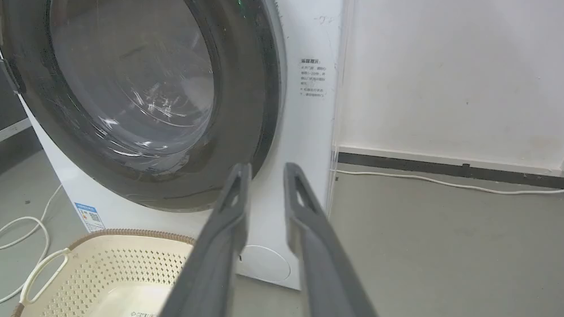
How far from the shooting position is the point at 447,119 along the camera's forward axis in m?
0.854

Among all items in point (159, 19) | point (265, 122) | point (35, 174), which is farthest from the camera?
point (35, 174)

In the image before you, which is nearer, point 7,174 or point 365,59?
point 365,59

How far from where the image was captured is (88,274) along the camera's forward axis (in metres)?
0.554

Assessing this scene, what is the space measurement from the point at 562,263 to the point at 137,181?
37.45 inches

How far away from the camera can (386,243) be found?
28.57 inches

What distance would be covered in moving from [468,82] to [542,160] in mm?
352

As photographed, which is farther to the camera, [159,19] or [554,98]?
[554,98]

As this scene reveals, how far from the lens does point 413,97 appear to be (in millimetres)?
846

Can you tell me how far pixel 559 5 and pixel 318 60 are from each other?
745mm

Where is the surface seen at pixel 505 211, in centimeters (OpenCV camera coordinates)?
(62.6, 15.0, 80.7)

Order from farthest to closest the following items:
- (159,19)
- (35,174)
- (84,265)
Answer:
(35,174)
(84,265)
(159,19)

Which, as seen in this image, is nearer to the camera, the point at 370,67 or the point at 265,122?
the point at 265,122

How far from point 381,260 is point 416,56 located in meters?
0.552

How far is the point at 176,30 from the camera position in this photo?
15.06 inches

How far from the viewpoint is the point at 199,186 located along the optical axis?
425 mm

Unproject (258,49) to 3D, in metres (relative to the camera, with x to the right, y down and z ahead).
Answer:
(-0.025, -0.113, 0.286)

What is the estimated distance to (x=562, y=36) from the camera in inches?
27.23

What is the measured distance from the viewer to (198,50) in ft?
1.272

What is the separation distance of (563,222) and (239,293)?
2.873 feet

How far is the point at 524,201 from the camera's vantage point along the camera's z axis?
0.844 metres

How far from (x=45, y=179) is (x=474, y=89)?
1.478 meters

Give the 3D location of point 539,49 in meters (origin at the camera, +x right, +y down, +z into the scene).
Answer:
(0.651, -0.277, 0.716)
